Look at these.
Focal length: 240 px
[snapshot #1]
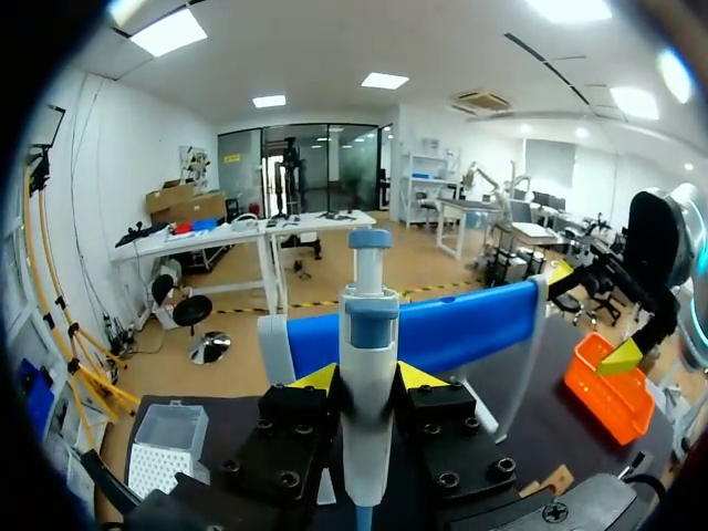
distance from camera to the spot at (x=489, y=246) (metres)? 2.84
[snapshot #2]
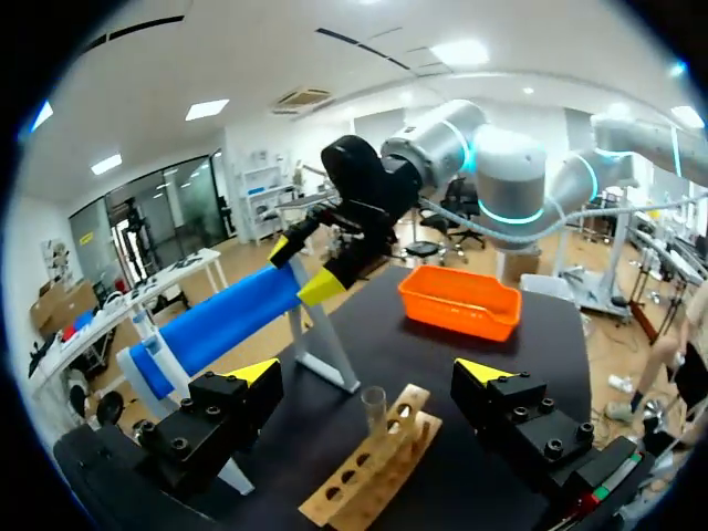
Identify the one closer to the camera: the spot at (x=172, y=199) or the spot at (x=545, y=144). spot at (x=545, y=144)
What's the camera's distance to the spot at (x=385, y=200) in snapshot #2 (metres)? 0.24
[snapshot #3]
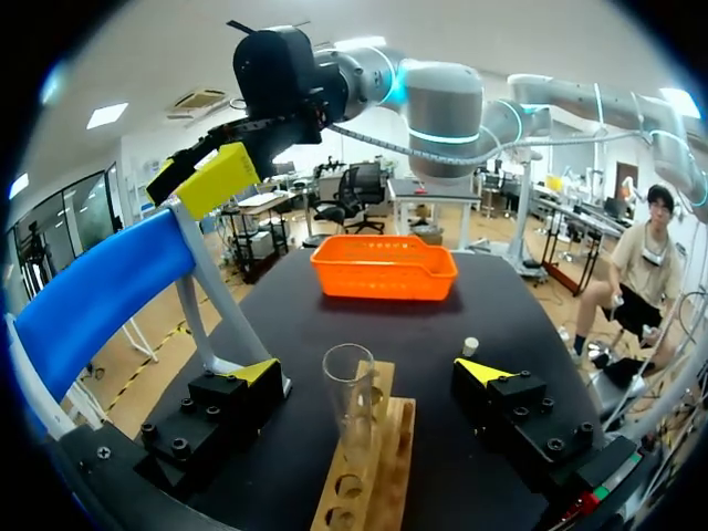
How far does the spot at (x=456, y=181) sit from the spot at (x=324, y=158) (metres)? 5.36
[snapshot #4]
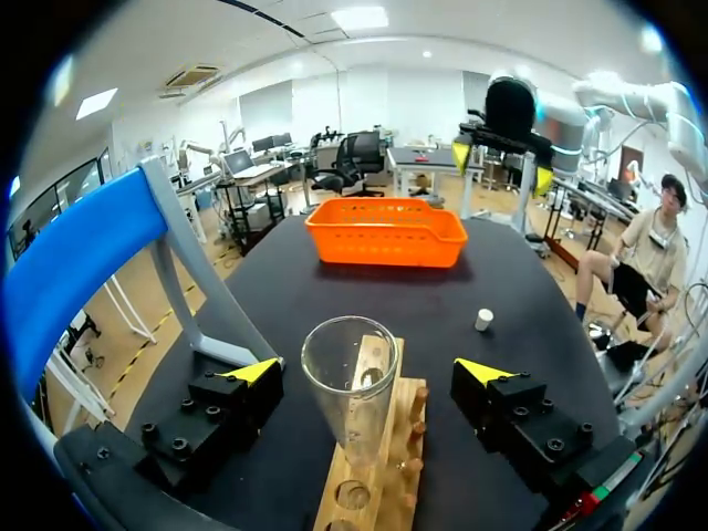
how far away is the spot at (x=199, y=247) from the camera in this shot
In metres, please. 0.17
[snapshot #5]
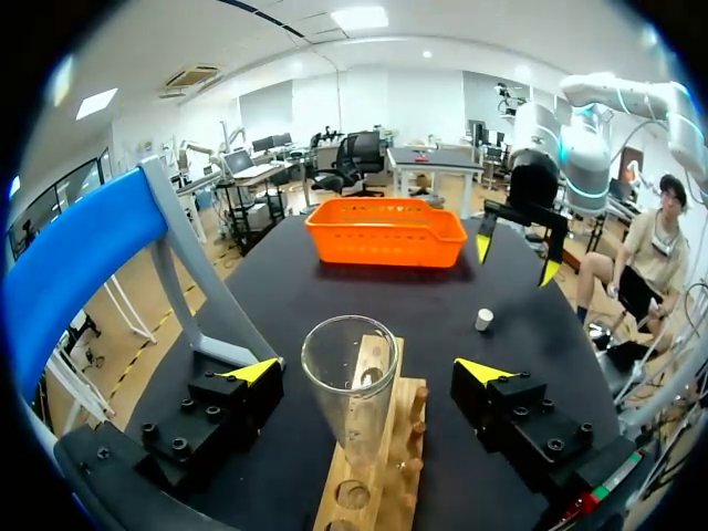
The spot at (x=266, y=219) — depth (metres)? 2.41
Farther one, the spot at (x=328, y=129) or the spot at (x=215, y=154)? spot at (x=328, y=129)
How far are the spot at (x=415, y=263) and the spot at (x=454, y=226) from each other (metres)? 0.13
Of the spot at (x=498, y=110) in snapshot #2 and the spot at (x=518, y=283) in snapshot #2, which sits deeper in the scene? spot at (x=498, y=110) in snapshot #2
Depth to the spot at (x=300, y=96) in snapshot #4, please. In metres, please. 4.06
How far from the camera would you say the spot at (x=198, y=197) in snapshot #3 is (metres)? 0.09
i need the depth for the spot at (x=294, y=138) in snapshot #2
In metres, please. 4.63
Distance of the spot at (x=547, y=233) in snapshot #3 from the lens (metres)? 3.15
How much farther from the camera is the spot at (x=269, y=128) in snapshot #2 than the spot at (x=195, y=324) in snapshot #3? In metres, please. 3.83
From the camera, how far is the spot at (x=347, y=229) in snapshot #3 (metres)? 3.29
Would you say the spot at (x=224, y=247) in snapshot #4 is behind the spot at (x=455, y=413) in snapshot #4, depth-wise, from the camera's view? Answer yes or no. yes
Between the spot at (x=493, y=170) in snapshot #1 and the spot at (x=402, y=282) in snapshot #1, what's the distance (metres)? 4.45
